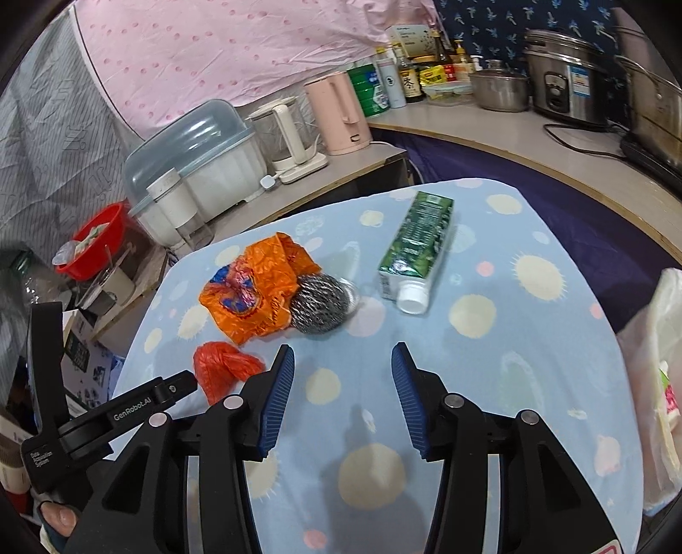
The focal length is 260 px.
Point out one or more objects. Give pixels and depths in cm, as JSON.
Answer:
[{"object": "light-blue dotted tablecloth", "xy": [489, 375], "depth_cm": 18.2}]

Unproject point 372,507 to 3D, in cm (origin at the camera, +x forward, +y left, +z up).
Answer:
(14.1, -2.1, -15.9)

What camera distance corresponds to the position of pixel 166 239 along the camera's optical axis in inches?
23.03

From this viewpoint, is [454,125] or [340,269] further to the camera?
[454,125]

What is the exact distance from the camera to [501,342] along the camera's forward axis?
0.643ft

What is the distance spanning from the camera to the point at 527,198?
1.427ft

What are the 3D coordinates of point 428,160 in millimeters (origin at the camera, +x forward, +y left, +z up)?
(664, -243, 357)

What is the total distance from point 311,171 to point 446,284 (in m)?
0.534

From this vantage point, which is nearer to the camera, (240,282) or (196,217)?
(240,282)

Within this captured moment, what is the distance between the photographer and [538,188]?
390mm

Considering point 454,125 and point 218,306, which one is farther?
point 454,125

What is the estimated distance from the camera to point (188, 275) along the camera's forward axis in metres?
0.435

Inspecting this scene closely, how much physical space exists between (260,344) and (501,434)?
0.254 meters

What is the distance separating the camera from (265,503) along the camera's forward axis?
0.516 ft

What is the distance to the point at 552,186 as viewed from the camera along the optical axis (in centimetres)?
35.2

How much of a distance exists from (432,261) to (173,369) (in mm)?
340

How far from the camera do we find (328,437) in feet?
0.621

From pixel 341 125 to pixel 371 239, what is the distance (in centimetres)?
49.6
